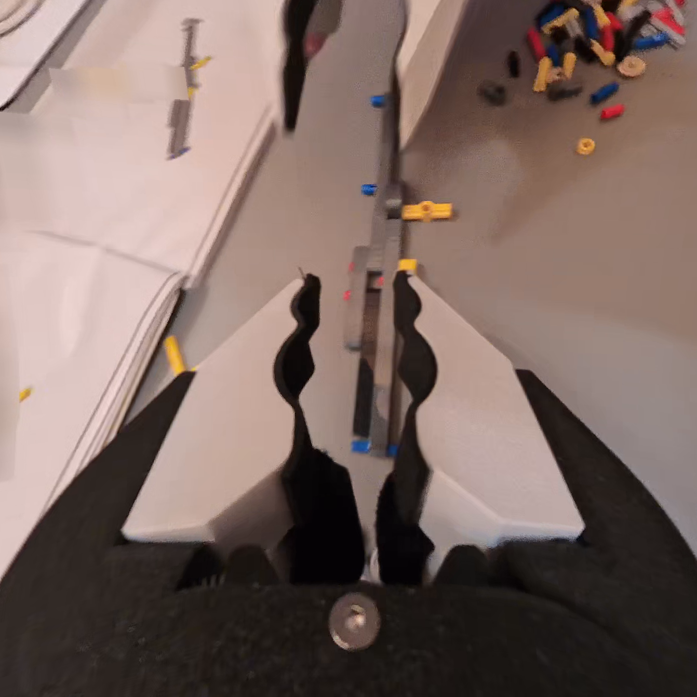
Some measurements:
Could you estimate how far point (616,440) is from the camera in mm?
166
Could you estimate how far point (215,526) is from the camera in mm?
66
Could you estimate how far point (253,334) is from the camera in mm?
108
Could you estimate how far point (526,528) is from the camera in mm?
64
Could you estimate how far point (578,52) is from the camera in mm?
225
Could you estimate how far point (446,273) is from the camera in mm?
204
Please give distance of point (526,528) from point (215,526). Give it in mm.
47
